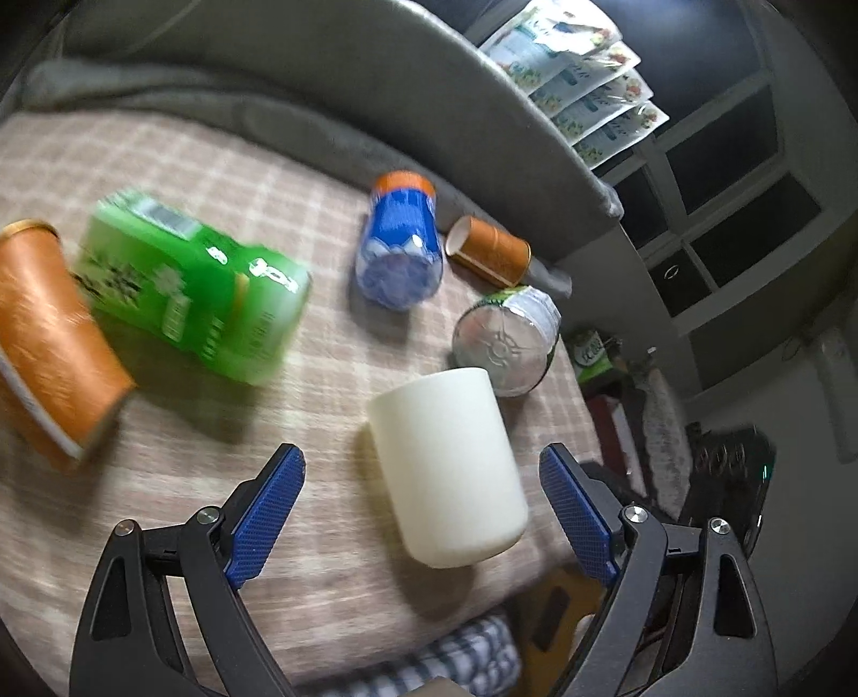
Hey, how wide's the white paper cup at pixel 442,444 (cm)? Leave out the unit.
6.7
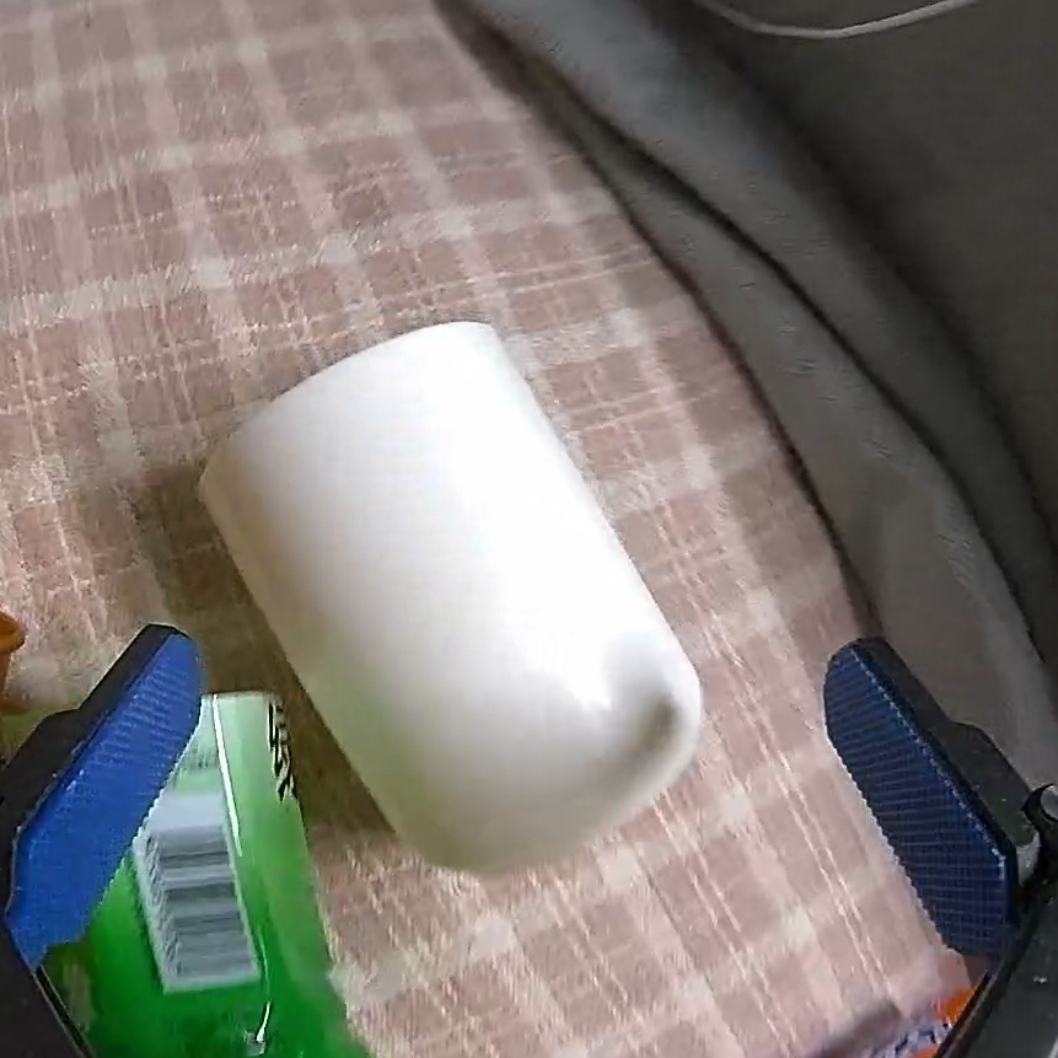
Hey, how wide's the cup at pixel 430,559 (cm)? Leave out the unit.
6.6
